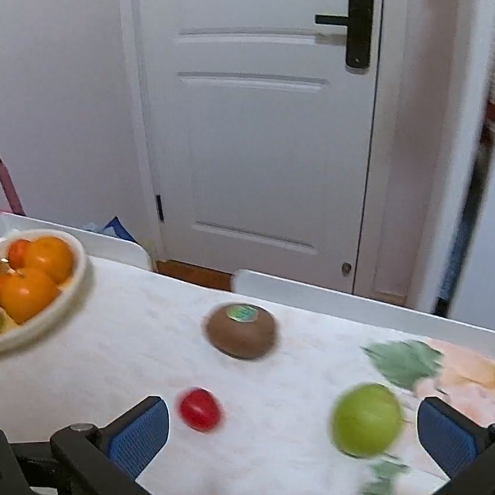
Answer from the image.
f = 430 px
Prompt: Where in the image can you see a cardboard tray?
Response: I don't see any cardboard tray in this image.

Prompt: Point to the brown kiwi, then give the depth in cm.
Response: 241,328, 35.5 cm

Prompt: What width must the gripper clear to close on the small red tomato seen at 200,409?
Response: 3.6 cm

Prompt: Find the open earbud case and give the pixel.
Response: I don't see any open earbud case in this image.

